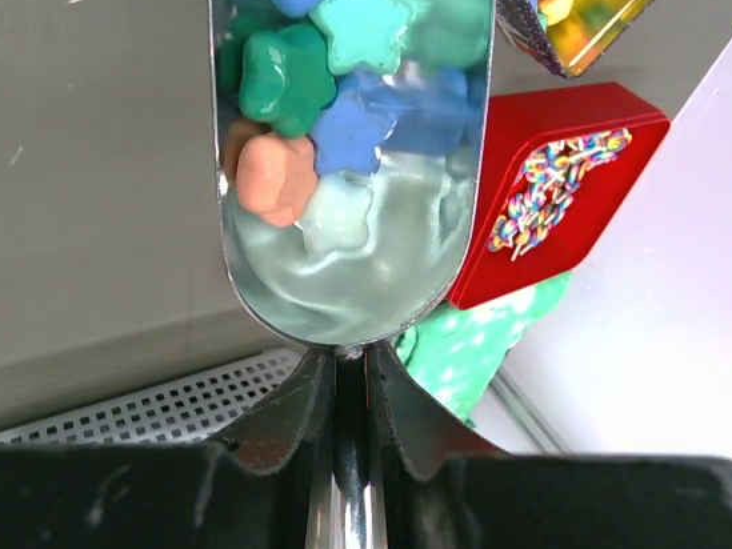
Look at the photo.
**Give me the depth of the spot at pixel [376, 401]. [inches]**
3.8in.

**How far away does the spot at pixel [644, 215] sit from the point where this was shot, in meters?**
0.619m.

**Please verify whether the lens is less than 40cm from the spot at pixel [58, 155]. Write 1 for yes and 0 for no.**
1

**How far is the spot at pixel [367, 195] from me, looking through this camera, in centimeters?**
12.3cm.

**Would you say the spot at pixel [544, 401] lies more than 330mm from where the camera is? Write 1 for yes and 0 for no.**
1

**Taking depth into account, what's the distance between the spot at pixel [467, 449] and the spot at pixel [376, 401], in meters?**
0.028m.

